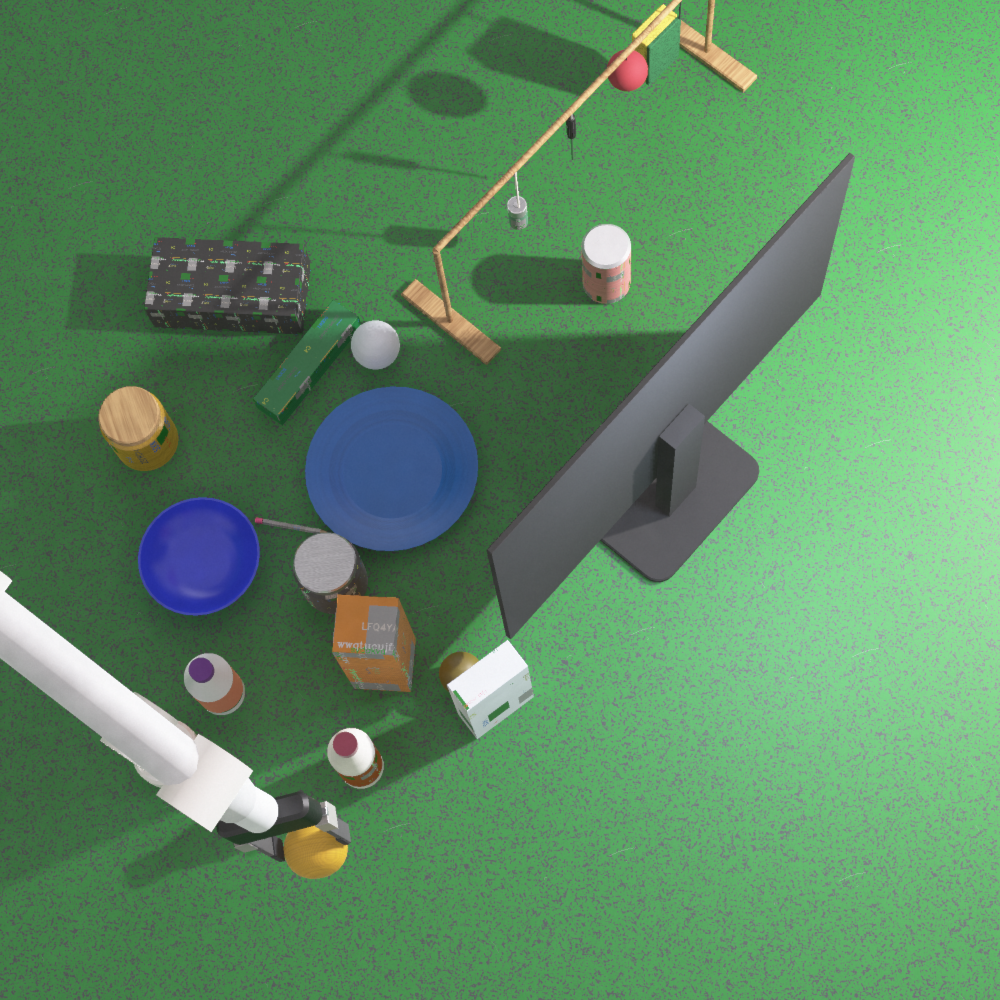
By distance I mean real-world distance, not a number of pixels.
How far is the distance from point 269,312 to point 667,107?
64.6cm

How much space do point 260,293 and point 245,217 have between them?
0.166 m

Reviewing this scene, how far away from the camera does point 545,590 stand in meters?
2.334

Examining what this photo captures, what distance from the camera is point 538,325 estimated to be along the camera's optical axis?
8.595 feet

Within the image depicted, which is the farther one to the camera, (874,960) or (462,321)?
(462,321)

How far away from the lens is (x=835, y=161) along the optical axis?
8.761ft

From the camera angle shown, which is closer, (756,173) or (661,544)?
(661,544)

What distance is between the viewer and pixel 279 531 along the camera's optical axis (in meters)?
2.549

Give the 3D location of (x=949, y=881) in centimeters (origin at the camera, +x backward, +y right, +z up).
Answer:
(-235.7, 55.9, -47.4)

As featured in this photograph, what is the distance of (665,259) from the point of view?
2639mm

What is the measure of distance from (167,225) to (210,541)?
0.480 meters

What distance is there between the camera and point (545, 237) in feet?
8.728

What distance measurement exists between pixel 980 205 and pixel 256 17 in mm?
1083

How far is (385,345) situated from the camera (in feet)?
8.397

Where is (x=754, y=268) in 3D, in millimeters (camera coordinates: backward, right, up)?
(-2093, 281, 256)

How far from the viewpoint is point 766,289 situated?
220.8 cm

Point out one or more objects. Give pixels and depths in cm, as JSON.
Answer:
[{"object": "monitor", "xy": [670, 431], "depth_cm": 226.4}, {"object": "sponge", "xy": [659, 44], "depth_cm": 255.4}]
